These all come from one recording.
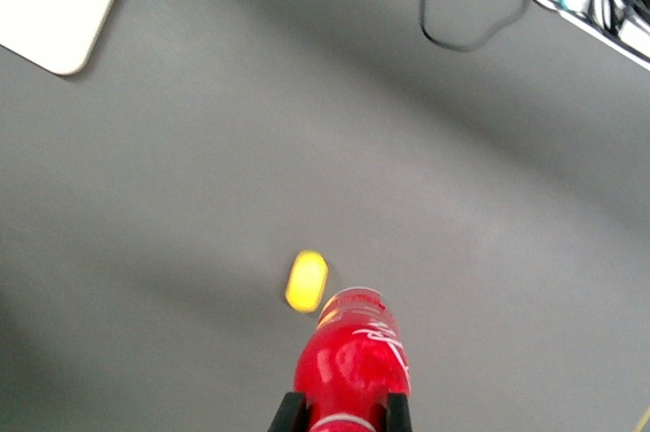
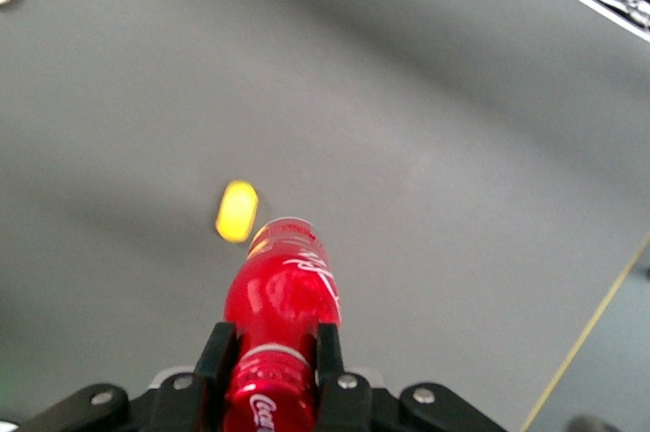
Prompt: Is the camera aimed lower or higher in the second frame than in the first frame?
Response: lower

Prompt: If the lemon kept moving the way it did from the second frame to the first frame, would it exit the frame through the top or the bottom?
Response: the bottom

